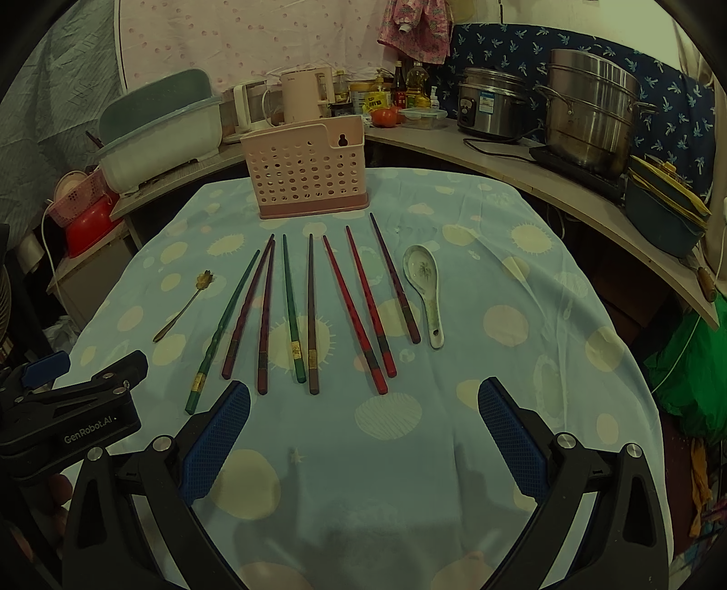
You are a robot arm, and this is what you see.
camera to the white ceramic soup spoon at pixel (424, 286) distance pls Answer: I'd say 292 millimeters.
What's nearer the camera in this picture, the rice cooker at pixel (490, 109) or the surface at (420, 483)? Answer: The surface at (420, 483) sits closer.
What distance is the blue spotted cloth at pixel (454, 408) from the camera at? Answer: It's about 195 millimeters away.
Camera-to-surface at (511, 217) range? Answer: Maybe 378 millimeters.
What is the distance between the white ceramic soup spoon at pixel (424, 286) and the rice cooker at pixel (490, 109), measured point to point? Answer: It's about 804 millimeters.
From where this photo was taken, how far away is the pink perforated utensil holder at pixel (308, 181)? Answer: 396 millimeters, roughly.
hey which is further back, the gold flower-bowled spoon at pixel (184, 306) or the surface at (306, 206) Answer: The surface at (306, 206), by depth.
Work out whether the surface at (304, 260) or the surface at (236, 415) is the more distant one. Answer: The surface at (304, 260) is further away.
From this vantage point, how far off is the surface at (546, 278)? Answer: Its depth is about 268 millimeters.
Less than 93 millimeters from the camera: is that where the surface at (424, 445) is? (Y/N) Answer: N.
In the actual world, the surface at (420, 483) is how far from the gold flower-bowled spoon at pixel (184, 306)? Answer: 315 millimeters or so.
